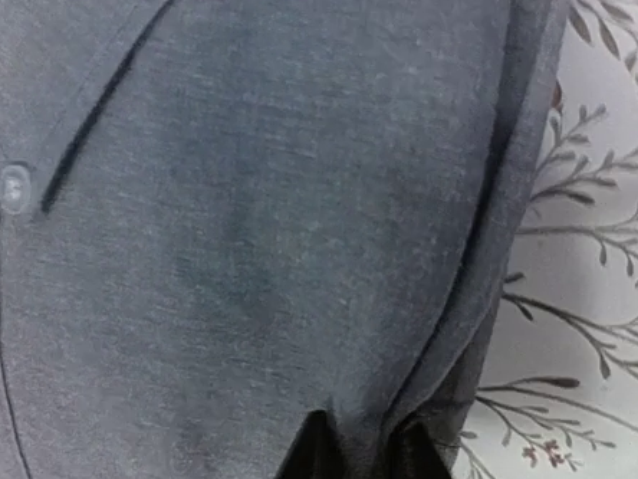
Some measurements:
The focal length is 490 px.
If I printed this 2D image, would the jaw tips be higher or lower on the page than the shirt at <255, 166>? The jaw tips are lower in the 2D image.
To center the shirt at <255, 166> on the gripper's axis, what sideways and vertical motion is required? Move the gripper 2.0 cm left and 5.1 cm up.
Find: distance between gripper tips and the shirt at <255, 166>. Something like 5.8 cm.
